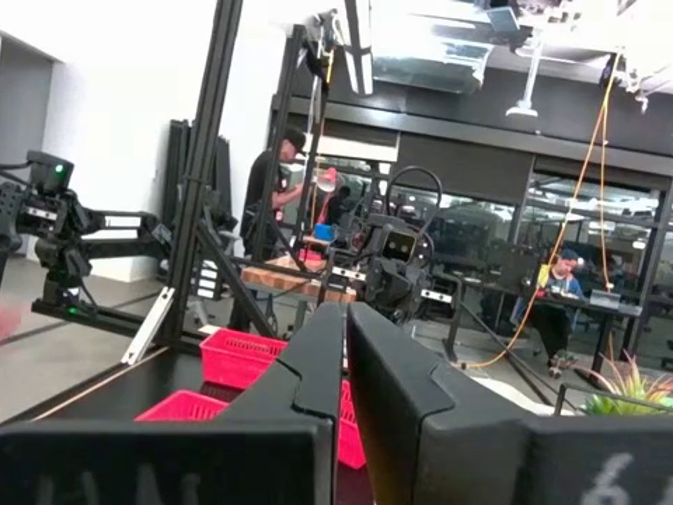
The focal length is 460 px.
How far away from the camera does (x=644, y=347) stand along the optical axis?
14.519 feet

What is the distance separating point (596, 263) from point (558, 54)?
196.5cm

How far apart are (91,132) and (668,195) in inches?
209.81

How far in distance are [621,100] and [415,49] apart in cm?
201.7

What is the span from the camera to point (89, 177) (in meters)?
3.975

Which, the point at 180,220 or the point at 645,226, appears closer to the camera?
the point at 180,220

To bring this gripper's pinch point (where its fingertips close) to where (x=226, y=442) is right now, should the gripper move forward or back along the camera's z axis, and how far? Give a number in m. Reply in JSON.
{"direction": "back", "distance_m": 0.075}

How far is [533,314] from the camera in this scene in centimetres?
440.5

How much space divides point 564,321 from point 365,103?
9.202 feet

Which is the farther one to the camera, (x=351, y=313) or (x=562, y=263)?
(x=562, y=263)

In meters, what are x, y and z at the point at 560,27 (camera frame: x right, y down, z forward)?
(1.733, -1.747, 3.615)

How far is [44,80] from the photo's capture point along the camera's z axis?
12.805ft

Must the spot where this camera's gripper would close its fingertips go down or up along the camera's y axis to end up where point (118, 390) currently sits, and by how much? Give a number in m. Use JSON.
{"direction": "down", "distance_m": 0.170}

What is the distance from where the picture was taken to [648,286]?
14.484 feet

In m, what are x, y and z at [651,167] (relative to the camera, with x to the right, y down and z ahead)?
(2.950, -0.796, 4.409)

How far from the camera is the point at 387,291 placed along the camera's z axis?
584 mm

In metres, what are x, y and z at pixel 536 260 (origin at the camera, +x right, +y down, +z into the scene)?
(1.854, 0.072, 4.340)

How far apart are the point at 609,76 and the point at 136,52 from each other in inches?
166.13

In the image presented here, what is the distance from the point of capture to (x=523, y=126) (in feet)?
14.611

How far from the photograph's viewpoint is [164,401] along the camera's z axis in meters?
0.467

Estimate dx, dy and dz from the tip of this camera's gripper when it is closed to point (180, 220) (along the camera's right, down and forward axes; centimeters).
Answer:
(-30.6, -7.9, 75.5)

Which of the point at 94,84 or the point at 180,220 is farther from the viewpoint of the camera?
the point at 94,84

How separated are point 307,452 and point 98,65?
4.731m

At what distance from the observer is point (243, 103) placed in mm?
3796

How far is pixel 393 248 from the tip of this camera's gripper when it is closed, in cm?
54.9

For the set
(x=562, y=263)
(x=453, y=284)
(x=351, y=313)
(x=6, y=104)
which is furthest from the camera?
(x=562, y=263)

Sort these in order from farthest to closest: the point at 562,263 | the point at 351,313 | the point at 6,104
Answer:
the point at 562,263, the point at 6,104, the point at 351,313
